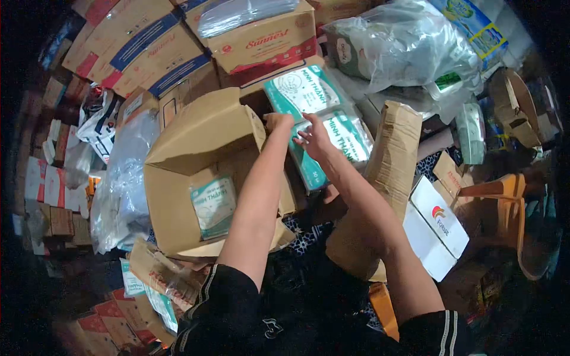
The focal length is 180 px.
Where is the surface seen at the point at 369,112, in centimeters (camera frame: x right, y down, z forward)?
(29.5, -24.8, 59.2)

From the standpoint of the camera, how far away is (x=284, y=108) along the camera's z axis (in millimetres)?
535

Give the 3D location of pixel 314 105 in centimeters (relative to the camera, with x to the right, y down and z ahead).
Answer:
(7.9, -23.0, 52.5)

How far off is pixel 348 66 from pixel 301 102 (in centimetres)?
27.8

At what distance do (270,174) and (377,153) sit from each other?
245 millimetres

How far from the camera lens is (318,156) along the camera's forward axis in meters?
0.403

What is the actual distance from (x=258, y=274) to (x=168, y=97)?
3.066 ft

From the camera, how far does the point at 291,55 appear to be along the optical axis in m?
0.545

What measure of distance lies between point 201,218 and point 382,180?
0.638m

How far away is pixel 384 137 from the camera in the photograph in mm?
360

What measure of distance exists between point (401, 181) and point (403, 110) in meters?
0.168

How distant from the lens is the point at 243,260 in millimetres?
208

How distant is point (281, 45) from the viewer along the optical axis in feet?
1.564

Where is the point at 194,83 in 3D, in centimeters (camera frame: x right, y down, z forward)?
(-45.6, -46.6, 70.0)

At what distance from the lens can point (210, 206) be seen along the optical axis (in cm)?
65.3

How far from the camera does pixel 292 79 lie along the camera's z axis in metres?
0.549

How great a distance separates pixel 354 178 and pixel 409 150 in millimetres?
145

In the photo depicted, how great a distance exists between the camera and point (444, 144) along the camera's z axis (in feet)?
2.389
